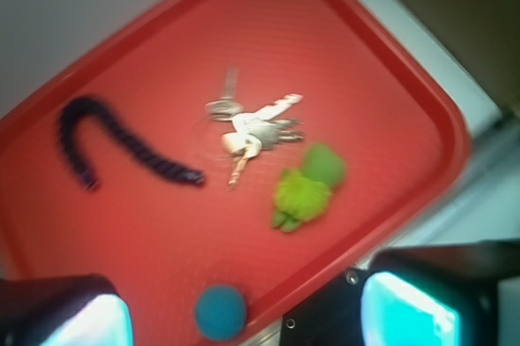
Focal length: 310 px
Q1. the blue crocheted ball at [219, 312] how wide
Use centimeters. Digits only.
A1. 4.0

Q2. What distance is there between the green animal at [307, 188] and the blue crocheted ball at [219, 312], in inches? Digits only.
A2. 4.6

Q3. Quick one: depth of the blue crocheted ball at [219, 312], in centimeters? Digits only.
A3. 23.5

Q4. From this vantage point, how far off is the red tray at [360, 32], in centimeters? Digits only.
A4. 28.6

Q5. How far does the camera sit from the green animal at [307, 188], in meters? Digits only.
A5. 0.253

